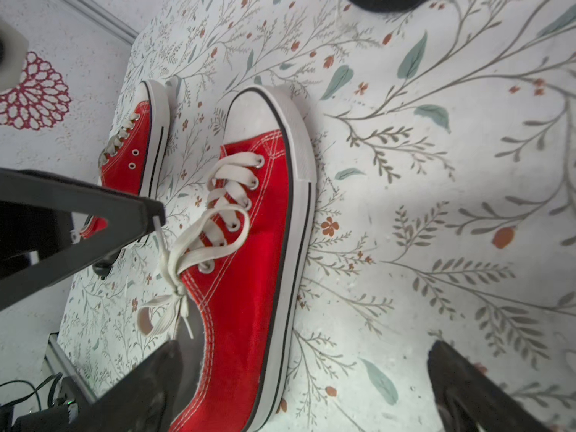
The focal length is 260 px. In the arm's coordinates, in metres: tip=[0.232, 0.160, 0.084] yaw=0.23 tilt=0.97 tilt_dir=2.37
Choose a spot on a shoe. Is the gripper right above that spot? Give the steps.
Shoe: pixel (231, 267)
Where the gripper would land: (386, 336)
Gap right in the picture: about -0.077 m
Gap up in the picture: about 0.038 m
Picture right, in the arm's axes = (cos(yaw), sin(yaw)) = (cos(0.23), sin(0.23)) = (0.974, 0.228)
Picture up, in the arm's axes = (-sin(yaw), cos(yaw)) = (-0.228, 0.974)
Move = gap right * picture right + gap up * picture up = -0.077 * (0.974, 0.228) + 0.038 * (-0.228, 0.974) = (-0.084, 0.019) m
Target = tip + move = (0.232, 0.160) + (-0.084, 0.019) = (0.148, 0.179) m
Length of the move = sqrt((-0.084)^2 + 0.019^2) = 0.086 m
Lined up (within 0.02 m)? 0.086 >= 0.02, so no
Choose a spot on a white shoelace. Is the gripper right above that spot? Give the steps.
White shoelace: pixel (231, 170)
Where the gripper would land: (386, 336)
Gap right in the picture: about -0.082 m
Gap up in the picture: about 0.101 m
Picture right, in the arm's axes = (cos(yaw), sin(yaw)) = (cos(0.23), sin(0.23)) = (0.974, 0.228)
Picture up, in the arm's axes = (-sin(yaw), cos(yaw)) = (-0.228, 0.974)
Move = gap right * picture right + gap up * picture up = -0.082 * (0.974, 0.228) + 0.101 * (-0.228, 0.974) = (-0.103, 0.080) m
Target = tip + move = (0.232, 0.160) + (-0.103, 0.080) = (0.129, 0.240) m
Length of the move = sqrt((-0.103)^2 + 0.080^2) = 0.130 m
Lined up (within 0.02 m)? 0.130 >= 0.02, so no
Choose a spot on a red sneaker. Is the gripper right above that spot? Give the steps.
Red sneaker: pixel (129, 161)
Where the gripper would land: (386, 336)
Gap right in the picture: about -0.332 m
Gap up in the picture: about 0.190 m
Picture right, in the arm's axes = (cos(yaw), sin(yaw)) = (cos(0.23), sin(0.23)) = (0.974, 0.228)
Picture up, in the arm's axes = (-sin(yaw), cos(yaw)) = (-0.228, 0.974)
Move = gap right * picture right + gap up * picture up = -0.332 * (0.974, 0.228) + 0.190 * (-0.228, 0.974) = (-0.367, 0.109) m
Target = tip + move = (0.232, 0.160) + (-0.367, 0.109) = (-0.135, 0.269) m
Length of the move = sqrt((-0.367)^2 + 0.109^2) = 0.383 m
Lined up (within 0.02 m)? 0.383 >= 0.02, so no
